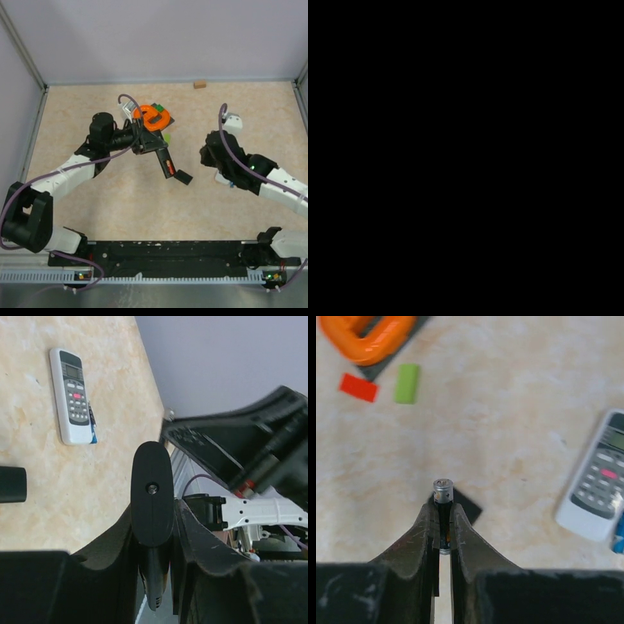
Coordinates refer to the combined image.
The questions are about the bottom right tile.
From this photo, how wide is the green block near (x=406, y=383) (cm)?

Roughly 2.9 centimetres.

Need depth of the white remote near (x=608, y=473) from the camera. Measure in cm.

Estimated at 27.3 centimetres.

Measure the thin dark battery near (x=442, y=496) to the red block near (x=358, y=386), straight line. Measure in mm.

Straight line: 296 millimetres.

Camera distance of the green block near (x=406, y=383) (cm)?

Around 35.8 centimetres.

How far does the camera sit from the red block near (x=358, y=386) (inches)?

Its depth is about 14.7 inches.

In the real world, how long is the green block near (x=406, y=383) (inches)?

About 2.1 inches.

